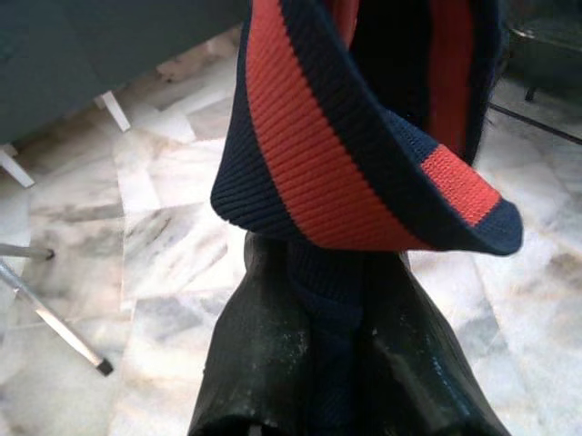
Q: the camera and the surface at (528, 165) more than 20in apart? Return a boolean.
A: True
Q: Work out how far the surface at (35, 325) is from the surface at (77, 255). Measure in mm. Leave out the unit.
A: 208
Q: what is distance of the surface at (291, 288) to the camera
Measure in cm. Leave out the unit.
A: 6.1
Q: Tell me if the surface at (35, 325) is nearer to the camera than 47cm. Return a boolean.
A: False
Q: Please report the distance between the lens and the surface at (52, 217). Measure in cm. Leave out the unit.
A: 114.0
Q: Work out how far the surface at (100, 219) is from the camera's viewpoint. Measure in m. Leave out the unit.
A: 1.106
